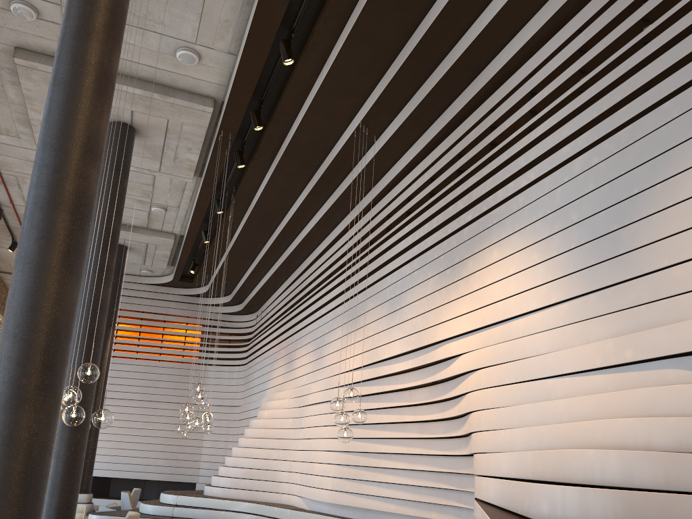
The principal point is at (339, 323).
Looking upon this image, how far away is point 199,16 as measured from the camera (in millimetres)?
6310

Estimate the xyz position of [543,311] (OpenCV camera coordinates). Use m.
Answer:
(1.54, -0.10, 4.48)

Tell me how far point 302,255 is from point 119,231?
397 cm

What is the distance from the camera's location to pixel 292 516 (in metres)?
8.96

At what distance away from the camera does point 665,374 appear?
3334 mm

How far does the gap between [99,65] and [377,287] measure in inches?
178

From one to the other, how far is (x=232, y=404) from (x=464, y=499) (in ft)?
32.3

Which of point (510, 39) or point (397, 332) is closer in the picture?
point (510, 39)

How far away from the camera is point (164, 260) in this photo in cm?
1404

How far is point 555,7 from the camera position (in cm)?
472

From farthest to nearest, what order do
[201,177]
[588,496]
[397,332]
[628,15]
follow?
[201,177] > [397,332] > [628,15] > [588,496]

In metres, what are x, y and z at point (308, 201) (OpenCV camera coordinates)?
(-0.48, -1.92, 9.31)

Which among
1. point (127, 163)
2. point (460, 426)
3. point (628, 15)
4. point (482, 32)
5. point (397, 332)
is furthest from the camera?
point (127, 163)

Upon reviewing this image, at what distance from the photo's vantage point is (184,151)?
8.87 metres

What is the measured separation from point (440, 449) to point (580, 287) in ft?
9.74

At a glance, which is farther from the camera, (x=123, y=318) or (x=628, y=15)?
(x=123, y=318)

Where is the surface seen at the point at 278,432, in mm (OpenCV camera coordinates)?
(-1062, 1904, 10487)

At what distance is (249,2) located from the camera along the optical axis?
19.9ft

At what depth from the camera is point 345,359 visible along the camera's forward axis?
839 cm

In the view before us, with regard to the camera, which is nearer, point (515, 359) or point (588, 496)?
point (588, 496)

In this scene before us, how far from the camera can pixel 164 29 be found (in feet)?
21.4

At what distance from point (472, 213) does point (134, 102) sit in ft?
15.7

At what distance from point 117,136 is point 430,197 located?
4.44 m
